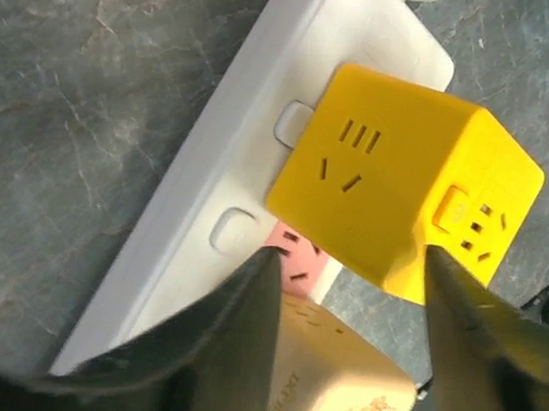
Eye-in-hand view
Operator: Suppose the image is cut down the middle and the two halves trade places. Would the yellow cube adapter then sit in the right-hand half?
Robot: no
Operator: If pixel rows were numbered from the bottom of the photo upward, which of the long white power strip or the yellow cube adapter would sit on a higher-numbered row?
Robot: the long white power strip
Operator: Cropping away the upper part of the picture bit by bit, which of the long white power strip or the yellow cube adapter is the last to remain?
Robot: the yellow cube adapter
